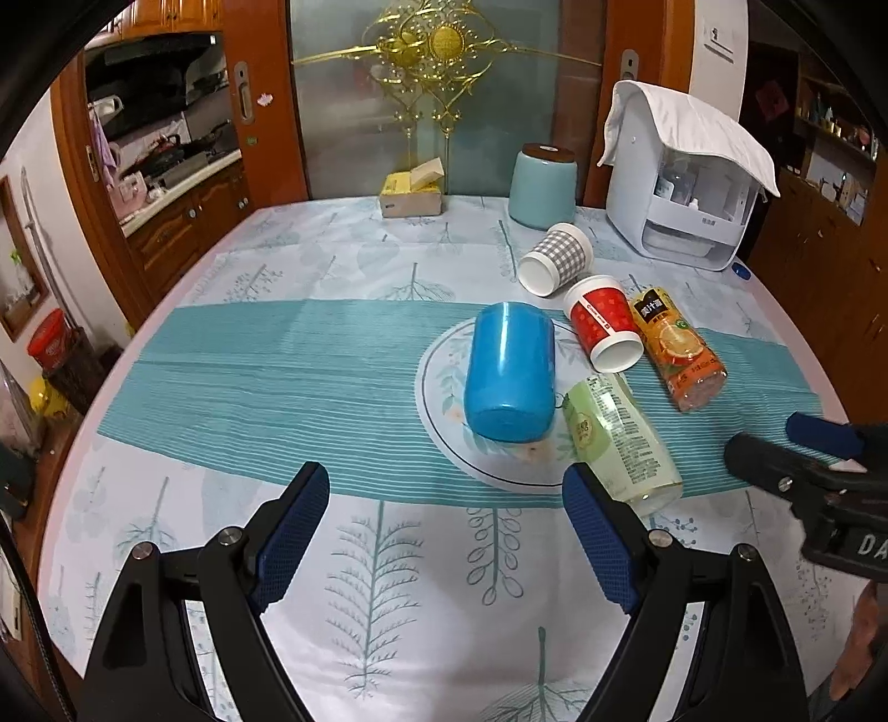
Query: open gripper how much for the blue cup @ column 510, row 384 (centimetres)?
Result: 6.6
Query: Taking depth into account, what's the distance between the orange bottle @ column 692, row 372 and the tissue box @ column 408, row 191 (centimetres)?
Result: 48.6
Query: Report the longest visible dimension of the blue cup @ column 510, row 384. Answer in centimetres.
Result: 11.2
Query: what depth is the orange bottle @ column 692, row 372 at
Answer in centimetres.
Result: 24.5
